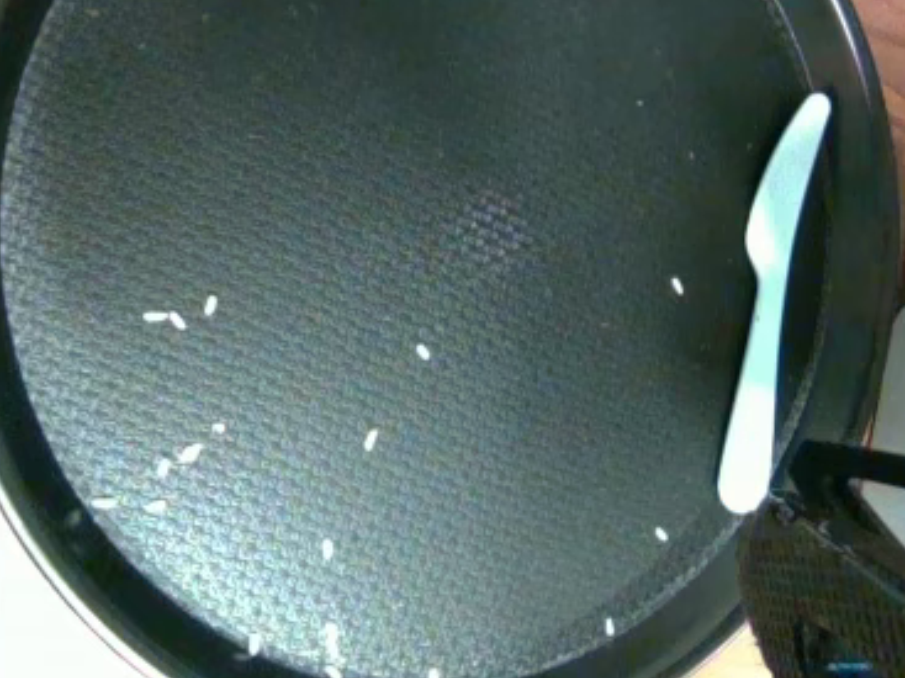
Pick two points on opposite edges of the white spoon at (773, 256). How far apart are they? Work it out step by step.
True span: about 16.9 cm
Opposite edges: (732, 510), (798, 109)
Apparent span = sqrt((798 - 732)^2 + (510 - 109)^2) = 406 px
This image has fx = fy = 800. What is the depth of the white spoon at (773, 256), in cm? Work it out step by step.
Distance from the camera = focal length * true span / apparent span = 800 * 16.9 / 406 = 33.3 cm
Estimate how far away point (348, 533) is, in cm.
26.9
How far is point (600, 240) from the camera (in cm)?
30.4
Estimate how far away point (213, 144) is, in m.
0.26
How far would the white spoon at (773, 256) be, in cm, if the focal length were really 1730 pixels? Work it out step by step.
Distance from the camera = focal length * true span / apparent span = 1730 * 16.9 / 406 = 72.0 cm
